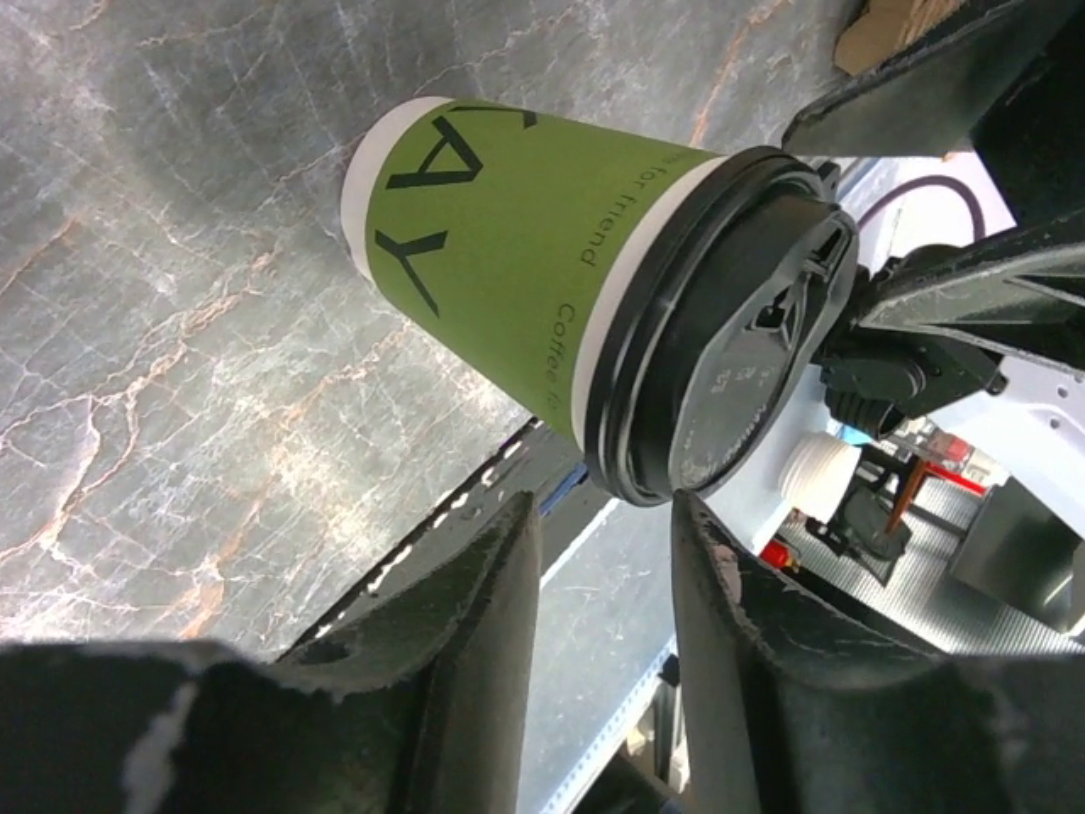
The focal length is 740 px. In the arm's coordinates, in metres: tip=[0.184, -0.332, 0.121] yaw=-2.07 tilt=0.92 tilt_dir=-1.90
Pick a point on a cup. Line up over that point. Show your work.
Cup: at (500, 246)
Where the gripper would land: (275, 307)
Error right in the picture ≈ 0.020 m
Error up in the picture ≈ 0.035 m
Picture right, in the arm's axes = (cos(yaw), sin(yaw)) = (cos(-2.07), sin(-2.07)) = (-0.479, -0.878)
Picture up, in the arm's axes = (-sin(yaw), cos(yaw)) = (0.878, -0.479)
Move = error right × picture right + error up × picture up = 0.020 × (-0.479, -0.878) + 0.035 × (0.878, -0.479) = (0.021, -0.034) m
Target = tip + move = (0.184, -0.332) + (0.021, -0.034) = (0.205, -0.366) m
Distance to move = √(0.021² + (-0.034)²) = 0.040 m
Lined up already (within 0.02 m)? 0.040 ≥ 0.02, so no
